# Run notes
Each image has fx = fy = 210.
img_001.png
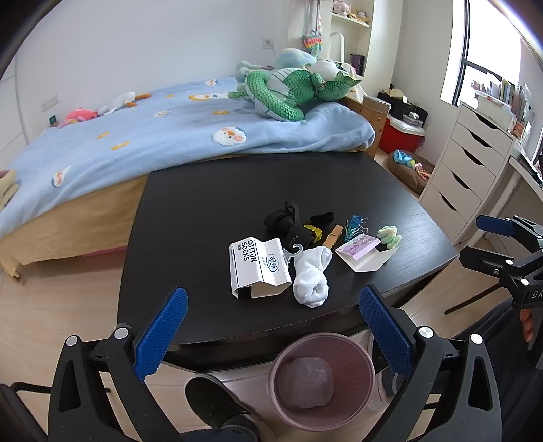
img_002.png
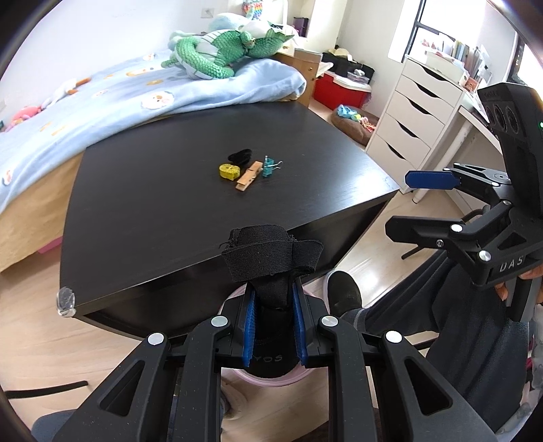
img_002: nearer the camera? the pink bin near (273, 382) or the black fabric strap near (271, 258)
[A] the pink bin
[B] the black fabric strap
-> [B] the black fabric strap
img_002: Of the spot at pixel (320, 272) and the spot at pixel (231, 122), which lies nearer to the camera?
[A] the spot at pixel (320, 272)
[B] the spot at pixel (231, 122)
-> [B] the spot at pixel (231, 122)
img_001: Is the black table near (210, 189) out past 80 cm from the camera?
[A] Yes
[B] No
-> [B] No
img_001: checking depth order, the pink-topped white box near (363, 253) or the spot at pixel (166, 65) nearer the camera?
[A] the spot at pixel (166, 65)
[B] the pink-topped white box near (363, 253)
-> [B] the pink-topped white box near (363, 253)
